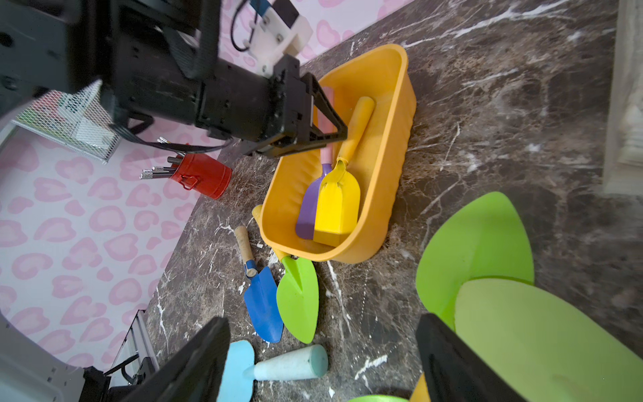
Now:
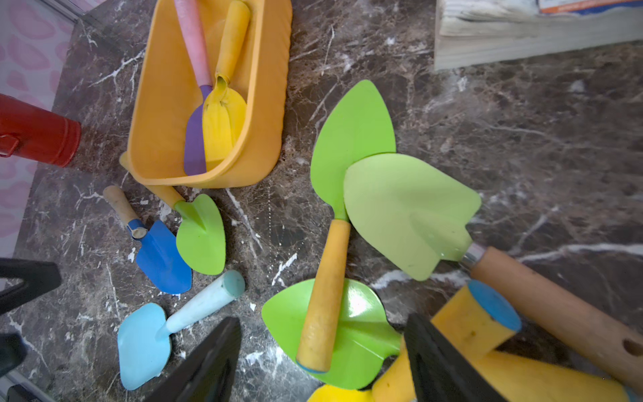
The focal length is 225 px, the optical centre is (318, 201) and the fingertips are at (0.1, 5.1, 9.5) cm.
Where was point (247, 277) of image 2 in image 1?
[331, 357]
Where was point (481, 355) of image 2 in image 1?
out of view
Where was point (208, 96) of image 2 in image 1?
[328, 174]
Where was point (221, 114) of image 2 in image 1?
[336, 193]
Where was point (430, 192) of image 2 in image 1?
[591, 358]
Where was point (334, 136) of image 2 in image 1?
[450, 242]
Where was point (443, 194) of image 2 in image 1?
[614, 370]
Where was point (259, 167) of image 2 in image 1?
[364, 252]
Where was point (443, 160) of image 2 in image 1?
[617, 319]
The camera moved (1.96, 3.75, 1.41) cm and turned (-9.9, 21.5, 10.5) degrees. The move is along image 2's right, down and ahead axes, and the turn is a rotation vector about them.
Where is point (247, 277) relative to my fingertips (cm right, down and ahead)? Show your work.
Same point in image 1: (331, 357)
Lens distortion: small, but non-square pixels can throw off triangulation
Estimated depth ≈ 23.1 cm
Right of the camera ≈ -7.2 cm
Down from the camera ≈ 7.3 cm
Offset = (right, down, depth) - fingertips = (-7.2, 7.3, 23.1) - (0.1, 5.1, 9.5) = (-7.3, 2.2, 13.6) cm
Between the fingers? no
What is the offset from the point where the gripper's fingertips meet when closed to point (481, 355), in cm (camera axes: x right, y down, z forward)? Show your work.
Same point in image 1: out of view, so can't triangulate
Estimated depth ≈ 10.7 cm
Right of the camera ≈ 7.7 cm
Down from the camera ≈ 6.8 cm
Offset = (right, down, depth) - fingertips = (7.7, 6.8, 10.7) - (0.1, 5.1, 9.5) = (7.6, 1.7, 1.2) cm
Between the fingers? no
